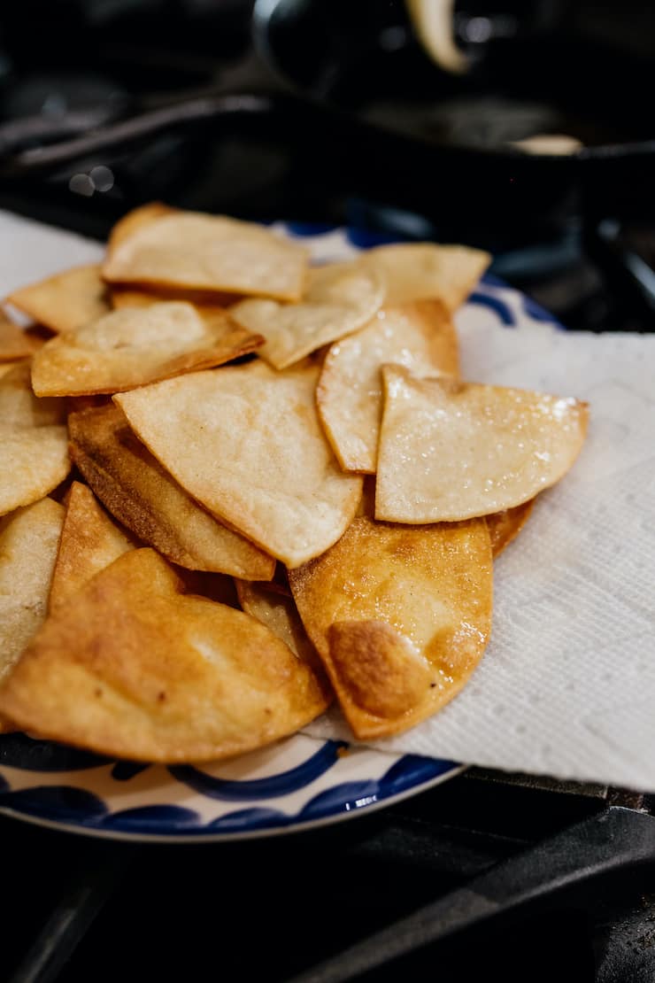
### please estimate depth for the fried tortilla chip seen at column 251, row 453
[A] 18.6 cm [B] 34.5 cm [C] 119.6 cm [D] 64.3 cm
[B]

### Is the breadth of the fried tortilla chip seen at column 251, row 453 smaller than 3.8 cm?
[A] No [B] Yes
[A]

